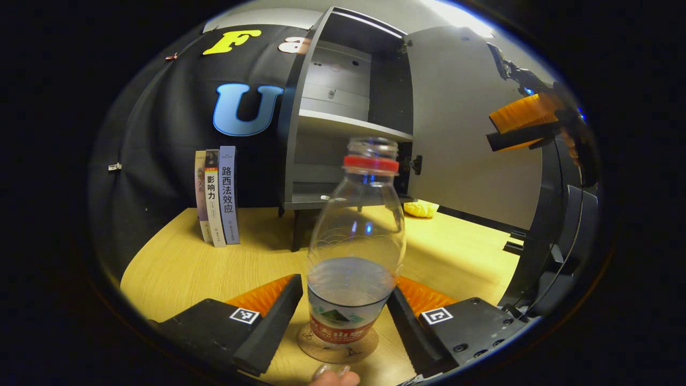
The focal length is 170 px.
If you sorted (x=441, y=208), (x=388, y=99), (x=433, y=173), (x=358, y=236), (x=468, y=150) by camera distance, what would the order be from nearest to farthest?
1. (x=358, y=236)
2. (x=468, y=150)
3. (x=433, y=173)
4. (x=388, y=99)
5. (x=441, y=208)

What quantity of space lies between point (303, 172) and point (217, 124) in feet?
1.531

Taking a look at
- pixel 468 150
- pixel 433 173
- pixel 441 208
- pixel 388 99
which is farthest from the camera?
pixel 441 208

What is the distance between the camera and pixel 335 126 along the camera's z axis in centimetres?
38.2

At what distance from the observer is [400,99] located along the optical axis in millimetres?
499

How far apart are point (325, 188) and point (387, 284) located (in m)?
0.441

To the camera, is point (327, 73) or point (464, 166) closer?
point (464, 166)

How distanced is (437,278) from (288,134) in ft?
1.530

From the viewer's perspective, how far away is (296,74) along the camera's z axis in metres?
0.309

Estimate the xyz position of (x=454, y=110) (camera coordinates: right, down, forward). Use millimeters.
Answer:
(291, -251, 320)

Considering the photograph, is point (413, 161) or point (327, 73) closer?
point (413, 161)

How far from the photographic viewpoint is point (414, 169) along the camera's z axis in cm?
45.3

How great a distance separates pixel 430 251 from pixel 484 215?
193mm

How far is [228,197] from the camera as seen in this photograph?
1.062 ft

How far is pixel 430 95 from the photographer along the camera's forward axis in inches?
14.78

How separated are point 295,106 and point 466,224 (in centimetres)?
83.0

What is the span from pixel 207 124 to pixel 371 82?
30.33 inches

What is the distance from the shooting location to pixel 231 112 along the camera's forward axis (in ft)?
1.785

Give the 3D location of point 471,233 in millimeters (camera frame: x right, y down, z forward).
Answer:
(520, 172, 527)

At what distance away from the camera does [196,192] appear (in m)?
0.293

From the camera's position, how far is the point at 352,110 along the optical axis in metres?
0.643

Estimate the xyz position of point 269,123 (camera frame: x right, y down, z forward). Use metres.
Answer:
(-0.314, -0.362, 0.644)

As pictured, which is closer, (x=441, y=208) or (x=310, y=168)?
(x=310, y=168)
